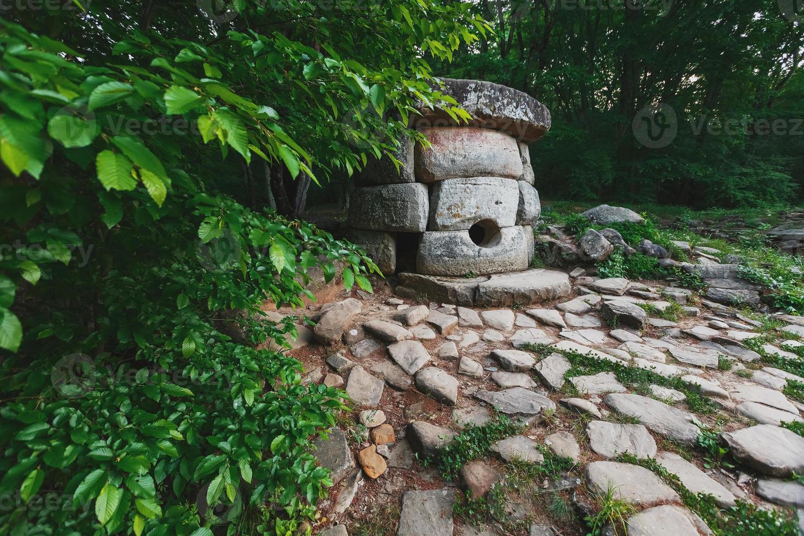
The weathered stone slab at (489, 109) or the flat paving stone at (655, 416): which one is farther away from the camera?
weathered stone slab
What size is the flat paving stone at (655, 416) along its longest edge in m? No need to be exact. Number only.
0.6
